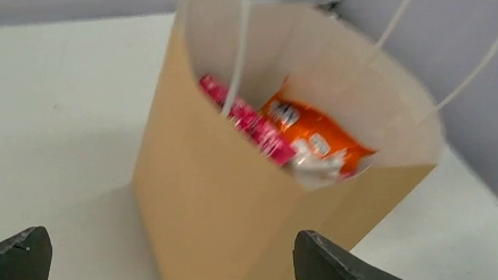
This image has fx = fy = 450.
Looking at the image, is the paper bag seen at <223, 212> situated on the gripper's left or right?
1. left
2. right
2

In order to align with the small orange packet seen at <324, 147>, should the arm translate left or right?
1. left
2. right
2

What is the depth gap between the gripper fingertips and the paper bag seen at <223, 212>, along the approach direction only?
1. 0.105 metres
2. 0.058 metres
1

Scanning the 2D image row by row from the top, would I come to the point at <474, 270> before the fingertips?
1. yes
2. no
2

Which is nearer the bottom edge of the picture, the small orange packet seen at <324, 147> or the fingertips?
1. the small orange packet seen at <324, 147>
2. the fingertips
2

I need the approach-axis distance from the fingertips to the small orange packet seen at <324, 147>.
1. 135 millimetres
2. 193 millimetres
2

